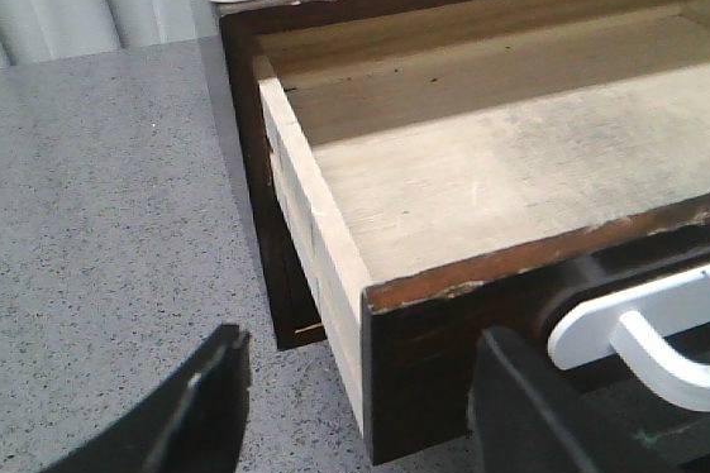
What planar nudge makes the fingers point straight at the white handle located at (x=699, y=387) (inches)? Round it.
right by 4, down by 1
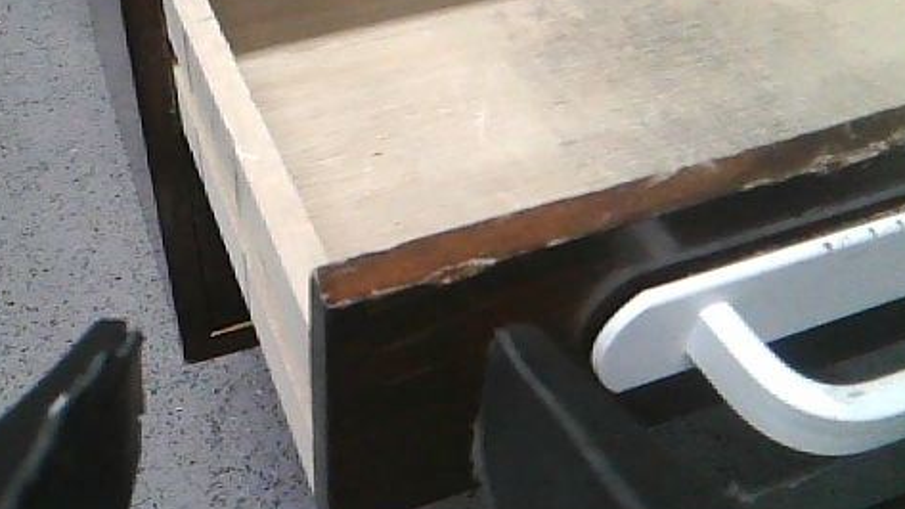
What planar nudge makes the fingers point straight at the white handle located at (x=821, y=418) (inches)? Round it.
right by 4, down by 1
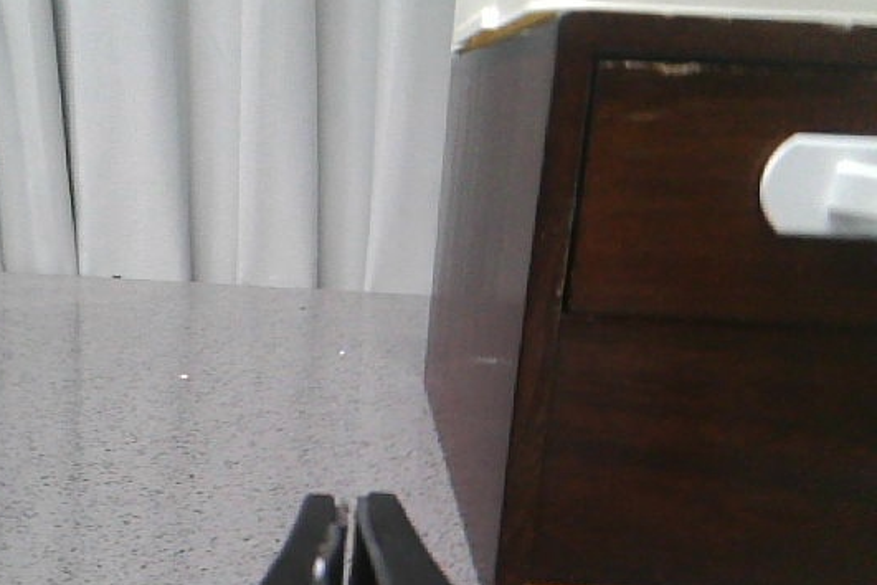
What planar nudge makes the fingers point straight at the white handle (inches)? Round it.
right by 6, up by 1
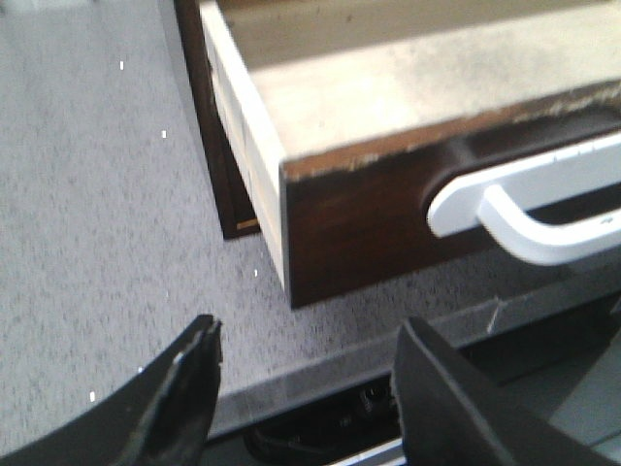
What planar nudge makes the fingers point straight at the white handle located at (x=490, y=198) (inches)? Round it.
right by 3, up by 1
